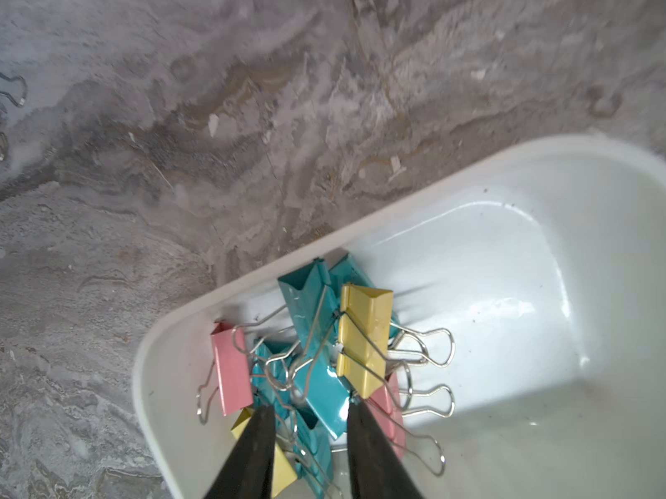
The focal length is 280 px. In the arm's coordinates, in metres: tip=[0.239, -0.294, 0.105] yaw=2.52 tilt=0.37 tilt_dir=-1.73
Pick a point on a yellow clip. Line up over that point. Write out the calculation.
Yellow clip: at (363, 337)
Where the gripper would land: (328, 340)
Error right in the image: about 0.019 m
Error up in the image: about 0.005 m
Image right, in the arm's axes = (cos(yaw), sin(yaw)) = (cos(2.52), sin(2.52)) = (-0.813, 0.582)
Image up, in the arm's axes = (-sin(yaw), cos(yaw)) = (-0.582, -0.813)
Move = error right * image right + error up * image up = 0.019 * (-0.813, 0.582) + 0.005 * (-0.582, -0.813) = (-0.018, 0.007) m
Target = tip + move = (0.239, -0.294) + (-0.018, 0.007) = (0.221, -0.287) m
Distance to move = sqrt((-0.018)^2 + 0.007^2) = 0.019 m
Lined up before the move (within 0.02 m)? 0.019 < 0.02, so yes
